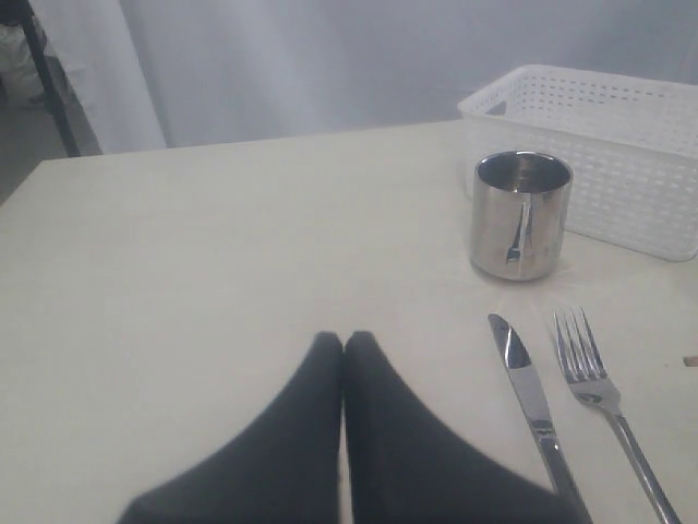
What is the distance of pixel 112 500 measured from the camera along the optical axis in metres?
0.303

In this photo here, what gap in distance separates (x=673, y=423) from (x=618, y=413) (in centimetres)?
2.9

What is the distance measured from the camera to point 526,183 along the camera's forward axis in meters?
0.435

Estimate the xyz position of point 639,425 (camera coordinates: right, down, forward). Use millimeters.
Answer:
(166, 106, 308)

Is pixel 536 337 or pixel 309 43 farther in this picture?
pixel 309 43

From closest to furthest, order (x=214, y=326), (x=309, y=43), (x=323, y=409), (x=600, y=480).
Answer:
(x=323, y=409)
(x=600, y=480)
(x=214, y=326)
(x=309, y=43)

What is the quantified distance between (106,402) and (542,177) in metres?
0.357

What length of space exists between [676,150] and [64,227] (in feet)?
1.998

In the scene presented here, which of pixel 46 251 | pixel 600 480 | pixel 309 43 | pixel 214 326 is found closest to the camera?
pixel 600 480

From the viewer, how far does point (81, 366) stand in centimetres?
39.1

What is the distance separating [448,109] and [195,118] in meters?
0.394

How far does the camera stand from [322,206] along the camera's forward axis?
1.798 feet

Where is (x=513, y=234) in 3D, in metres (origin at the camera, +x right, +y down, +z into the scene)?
(0.122, -0.003, 0.394)

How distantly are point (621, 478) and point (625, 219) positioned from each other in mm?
220

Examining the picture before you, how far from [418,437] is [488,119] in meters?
0.422

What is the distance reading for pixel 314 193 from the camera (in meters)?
0.572

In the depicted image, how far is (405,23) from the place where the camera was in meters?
0.763

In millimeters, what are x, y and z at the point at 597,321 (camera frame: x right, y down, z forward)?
(175, 59, 379)

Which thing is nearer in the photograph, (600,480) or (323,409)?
(323,409)

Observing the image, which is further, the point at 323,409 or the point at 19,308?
the point at 19,308

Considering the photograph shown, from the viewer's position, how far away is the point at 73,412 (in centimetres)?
35.6

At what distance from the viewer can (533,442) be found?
303 millimetres

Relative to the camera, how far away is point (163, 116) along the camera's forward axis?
831 millimetres
